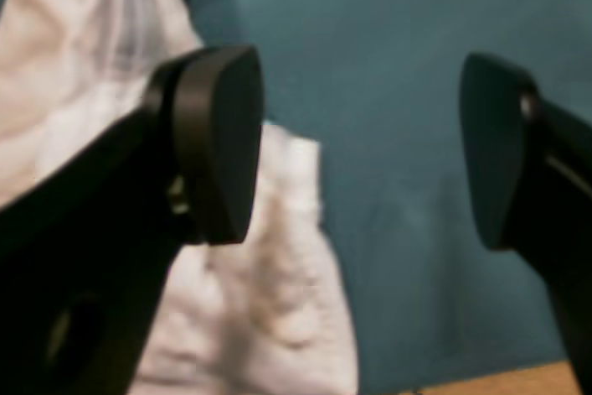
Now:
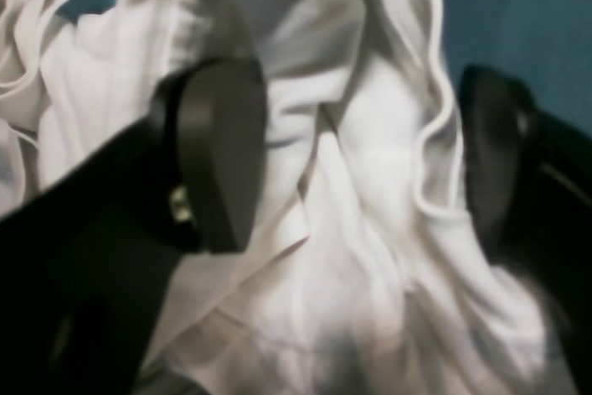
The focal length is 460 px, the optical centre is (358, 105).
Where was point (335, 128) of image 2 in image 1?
hidden
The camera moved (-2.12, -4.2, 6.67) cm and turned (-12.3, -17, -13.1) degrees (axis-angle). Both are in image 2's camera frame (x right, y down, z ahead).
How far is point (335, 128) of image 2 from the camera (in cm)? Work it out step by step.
In image 1: hidden, so can't triangulate
Depth by eye ≈ 11.9 cm
